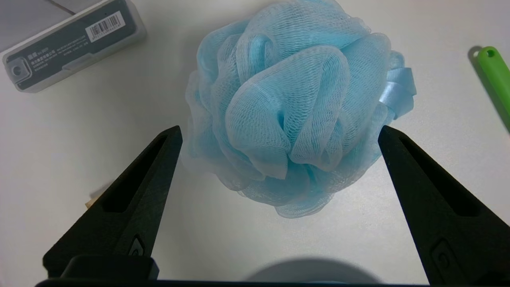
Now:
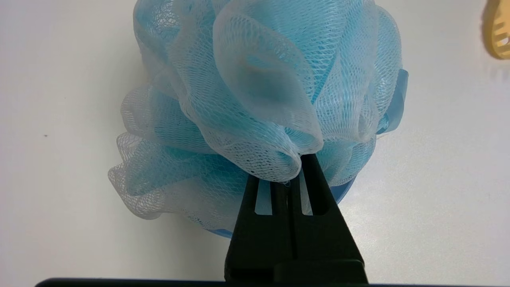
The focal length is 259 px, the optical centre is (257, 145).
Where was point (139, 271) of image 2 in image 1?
out of view
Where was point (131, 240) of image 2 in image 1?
out of view
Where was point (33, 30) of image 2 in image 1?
out of view
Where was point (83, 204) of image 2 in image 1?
out of view
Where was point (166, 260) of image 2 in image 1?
out of view
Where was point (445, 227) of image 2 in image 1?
out of view
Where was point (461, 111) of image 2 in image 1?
out of view
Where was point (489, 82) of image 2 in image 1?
out of view
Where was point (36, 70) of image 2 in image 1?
out of view
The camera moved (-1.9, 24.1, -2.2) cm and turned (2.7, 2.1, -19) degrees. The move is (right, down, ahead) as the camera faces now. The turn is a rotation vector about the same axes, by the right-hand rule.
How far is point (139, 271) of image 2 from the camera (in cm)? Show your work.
Same point in image 1: out of view, so can't triangulate
Depth ≈ 26.4 cm
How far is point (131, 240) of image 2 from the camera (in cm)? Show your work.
Same point in image 1: out of view, so can't triangulate
Depth ≈ 26.4 cm
